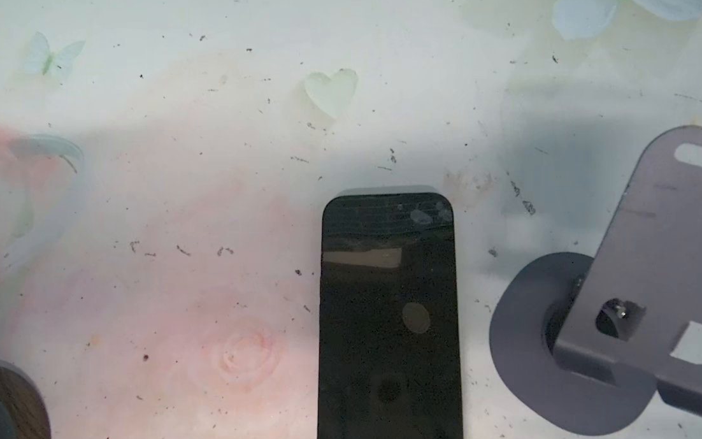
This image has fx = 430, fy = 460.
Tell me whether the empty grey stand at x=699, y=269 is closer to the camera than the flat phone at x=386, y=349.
yes
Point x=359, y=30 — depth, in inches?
Point x=359, y=30 sits about 11.7in away.
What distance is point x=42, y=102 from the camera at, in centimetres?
Somewhere near 29.6cm.
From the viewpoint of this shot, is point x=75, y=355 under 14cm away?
no
